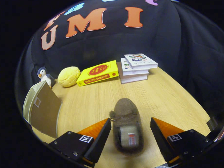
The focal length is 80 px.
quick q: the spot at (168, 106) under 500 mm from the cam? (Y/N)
Y.
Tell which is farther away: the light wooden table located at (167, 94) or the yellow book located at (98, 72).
The yellow book.
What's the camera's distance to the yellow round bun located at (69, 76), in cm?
45.0 cm.
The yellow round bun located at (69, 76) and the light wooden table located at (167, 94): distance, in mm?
560 mm.
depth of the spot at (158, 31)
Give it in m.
0.488 m.
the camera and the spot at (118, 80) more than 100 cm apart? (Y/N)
N.
